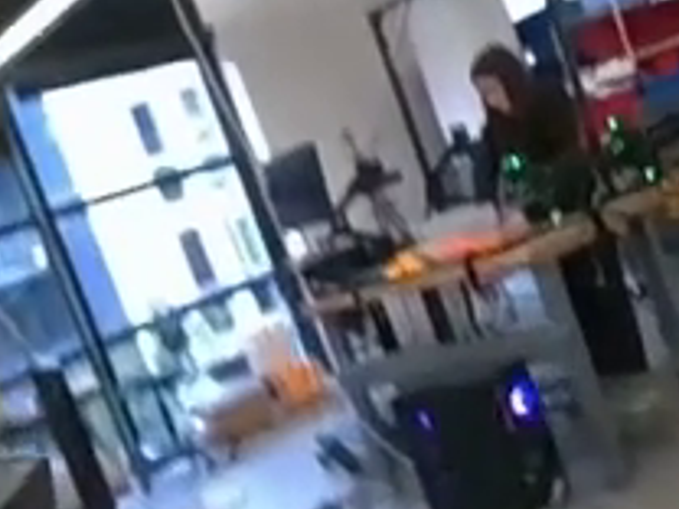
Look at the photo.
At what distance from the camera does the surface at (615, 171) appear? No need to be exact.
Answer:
The camera is 147 in from the surface at (615, 171).
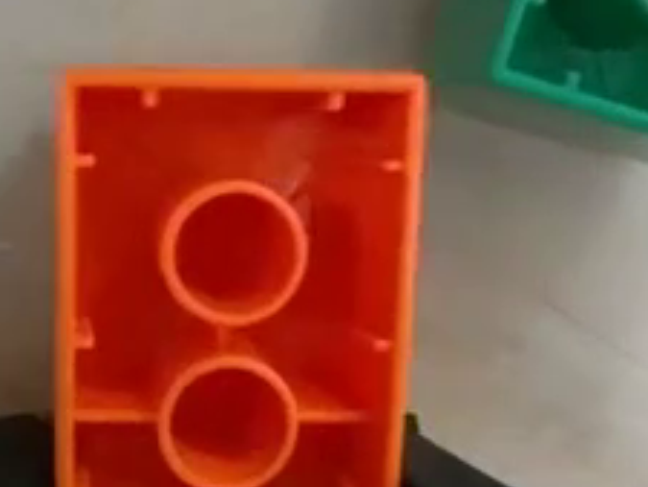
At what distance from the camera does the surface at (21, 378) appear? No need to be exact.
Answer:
The camera is 4 in from the surface at (21, 378).
